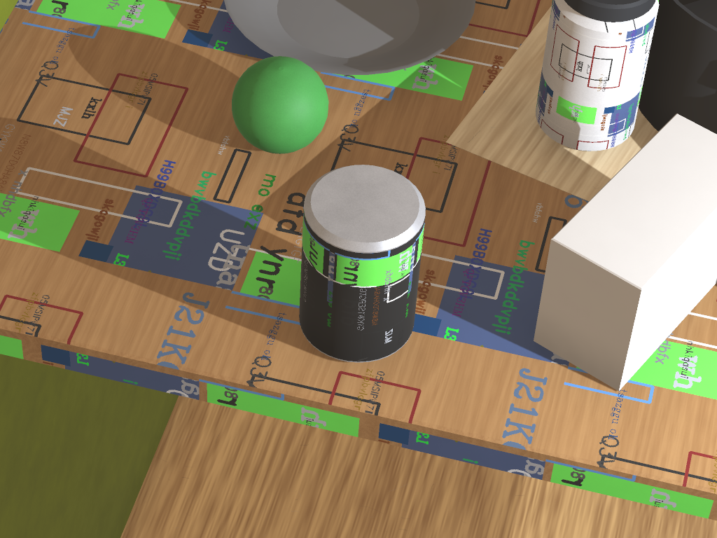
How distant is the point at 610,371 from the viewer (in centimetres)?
128.1

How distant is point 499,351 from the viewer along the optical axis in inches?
51.44

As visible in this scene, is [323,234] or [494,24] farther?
[494,24]

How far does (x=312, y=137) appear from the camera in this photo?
54.94 inches

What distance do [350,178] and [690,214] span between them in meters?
0.211

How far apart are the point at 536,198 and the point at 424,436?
0.709ft

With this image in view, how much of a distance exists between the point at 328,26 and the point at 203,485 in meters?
0.910

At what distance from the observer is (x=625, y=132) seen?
142.8cm

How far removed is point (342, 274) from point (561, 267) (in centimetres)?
13.6

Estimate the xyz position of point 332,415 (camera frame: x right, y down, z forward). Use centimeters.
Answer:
(-1.6, 9.2, 128.0)

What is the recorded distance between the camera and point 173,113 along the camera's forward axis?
4.728ft

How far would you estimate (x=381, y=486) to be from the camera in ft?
7.576

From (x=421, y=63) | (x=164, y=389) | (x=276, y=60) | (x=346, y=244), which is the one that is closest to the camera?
(x=346, y=244)

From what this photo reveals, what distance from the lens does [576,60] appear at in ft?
4.502

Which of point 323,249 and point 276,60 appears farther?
point 276,60

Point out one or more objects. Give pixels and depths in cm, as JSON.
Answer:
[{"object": "ball", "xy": [279, 104], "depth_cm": 137.0}]

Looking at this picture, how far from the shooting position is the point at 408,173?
4.633ft

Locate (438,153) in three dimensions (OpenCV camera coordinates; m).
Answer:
(0.056, -0.081, 1.427)
